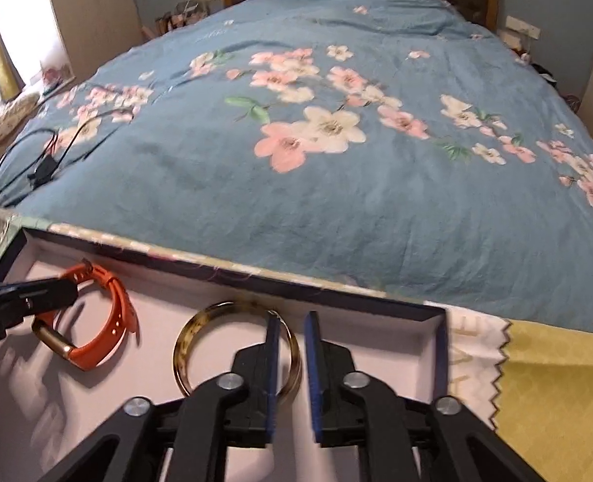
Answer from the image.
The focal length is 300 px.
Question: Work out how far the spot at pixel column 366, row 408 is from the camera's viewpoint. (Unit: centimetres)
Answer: 6.2

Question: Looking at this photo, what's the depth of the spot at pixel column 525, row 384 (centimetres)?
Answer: 11.1

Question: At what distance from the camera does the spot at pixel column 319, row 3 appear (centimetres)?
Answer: 109.4

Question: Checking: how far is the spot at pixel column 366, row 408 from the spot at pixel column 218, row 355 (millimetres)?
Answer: 95

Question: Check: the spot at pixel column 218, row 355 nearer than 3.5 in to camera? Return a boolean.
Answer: False

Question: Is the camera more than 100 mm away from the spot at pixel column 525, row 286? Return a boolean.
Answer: True

